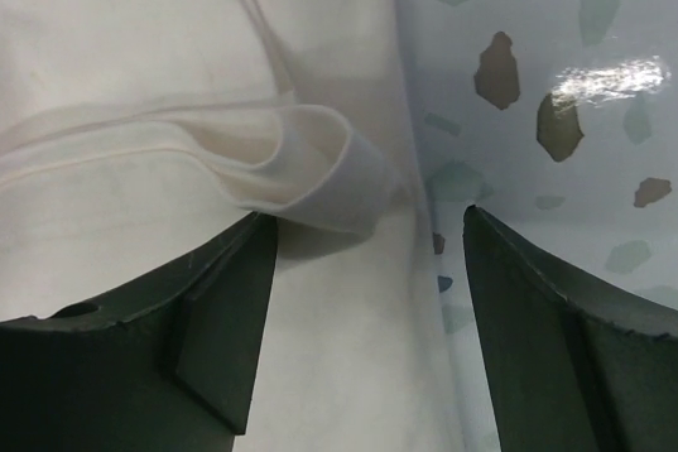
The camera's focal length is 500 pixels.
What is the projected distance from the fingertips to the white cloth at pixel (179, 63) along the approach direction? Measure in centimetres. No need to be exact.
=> 3
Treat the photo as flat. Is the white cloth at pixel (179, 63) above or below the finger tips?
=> above
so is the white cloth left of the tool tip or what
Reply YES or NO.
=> YES
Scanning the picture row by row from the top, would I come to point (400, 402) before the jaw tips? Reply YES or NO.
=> NO
